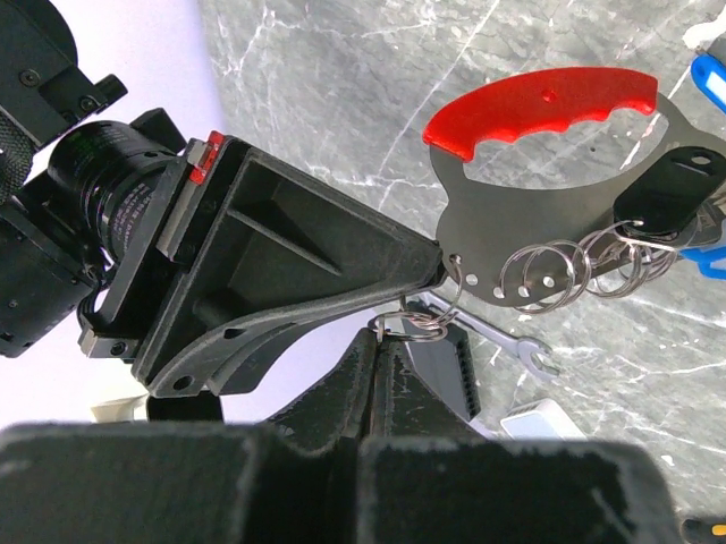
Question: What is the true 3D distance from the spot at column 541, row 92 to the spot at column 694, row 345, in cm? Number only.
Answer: 25.2

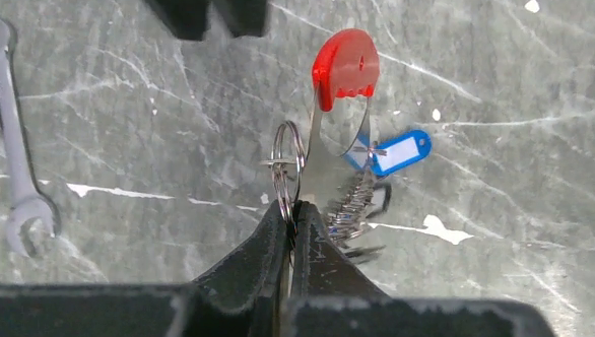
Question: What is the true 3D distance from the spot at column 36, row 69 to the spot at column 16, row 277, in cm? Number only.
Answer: 18.5

